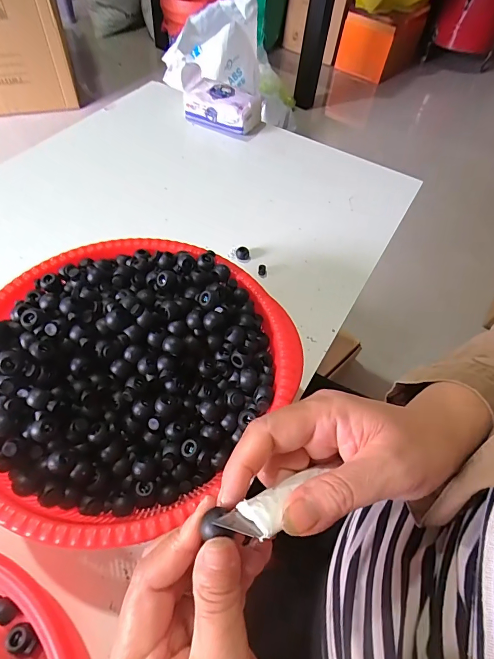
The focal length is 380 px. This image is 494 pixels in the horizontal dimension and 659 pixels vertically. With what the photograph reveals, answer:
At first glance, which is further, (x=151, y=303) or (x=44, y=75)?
(x=44, y=75)

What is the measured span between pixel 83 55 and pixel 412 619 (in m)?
2.590

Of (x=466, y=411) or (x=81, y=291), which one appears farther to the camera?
(x=81, y=291)

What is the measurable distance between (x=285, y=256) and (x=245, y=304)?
0.563ft

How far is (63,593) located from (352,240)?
45.2 centimetres

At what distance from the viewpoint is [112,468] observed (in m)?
0.253

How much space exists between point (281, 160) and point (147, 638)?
0.570 m

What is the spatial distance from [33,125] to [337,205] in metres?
1.402

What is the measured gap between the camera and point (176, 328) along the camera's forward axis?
0.283 metres

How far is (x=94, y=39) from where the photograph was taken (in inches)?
79.28

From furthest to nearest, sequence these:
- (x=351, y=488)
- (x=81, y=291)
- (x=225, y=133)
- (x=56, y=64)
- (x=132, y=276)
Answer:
(x=56, y=64) > (x=225, y=133) > (x=132, y=276) > (x=81, y=291) > (x=351, y=488)

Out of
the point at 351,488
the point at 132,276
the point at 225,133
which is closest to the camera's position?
the point at 351,488

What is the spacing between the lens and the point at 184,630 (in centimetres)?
17.1

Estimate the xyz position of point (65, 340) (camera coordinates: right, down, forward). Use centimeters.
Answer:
(-12.8, 0.8, 26.4)

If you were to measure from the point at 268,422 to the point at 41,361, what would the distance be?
0.539 feet

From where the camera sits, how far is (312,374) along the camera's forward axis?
372mm

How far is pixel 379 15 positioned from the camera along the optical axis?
159.3cm

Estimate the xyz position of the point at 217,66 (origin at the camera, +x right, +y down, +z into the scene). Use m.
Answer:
(-0.094, -0.845, 1.200)

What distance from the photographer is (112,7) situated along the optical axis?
1847 mm

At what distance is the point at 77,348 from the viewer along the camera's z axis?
0.266 meters

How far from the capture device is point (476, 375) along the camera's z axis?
0.250 meters

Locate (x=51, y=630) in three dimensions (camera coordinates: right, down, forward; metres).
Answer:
(-0.121, 0.186, 0.236)

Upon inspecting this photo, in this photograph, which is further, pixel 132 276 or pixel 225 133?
pixel 225 133
